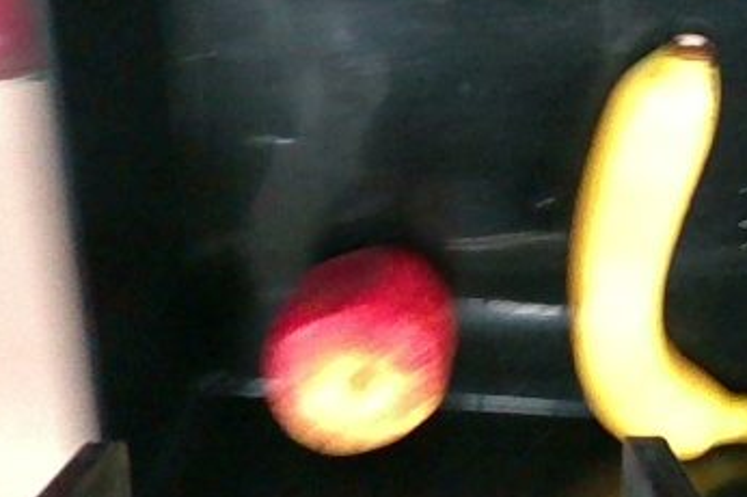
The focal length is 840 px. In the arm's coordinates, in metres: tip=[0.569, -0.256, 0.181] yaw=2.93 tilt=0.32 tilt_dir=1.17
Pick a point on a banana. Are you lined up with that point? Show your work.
Banana: pixel (646, 390)
Where the gripper would land: (435, 115)
Gap right in the image ≈ 0.088 m
Gap up in the image ≈ -0.110 m
Image right, in the arm's axes = (cos(yaw), sin(yaw)) = (cos(2.93), sin(2.93)) = (-0.978, 0.210)
Image up, in the arm's axes = (-sin(yaw), cos(yaw)) = (-0.210, -0.978)
Move = gap right × image right + gap up × image up = 0.088 × (-0.978, 0.210) + (-0.110) × (-0.210, -0.978) = (-0.063, 0.126) m
Goal = tip + move = (0.569, -0.256) + (-0.063, 0.126) = (0.506, -0.130) m
Length of the move = √((-0.063)² + 0.126²) = 0.141 m
Lined up (within 0.02 m)? 0.141 ≥ 0.02, so no
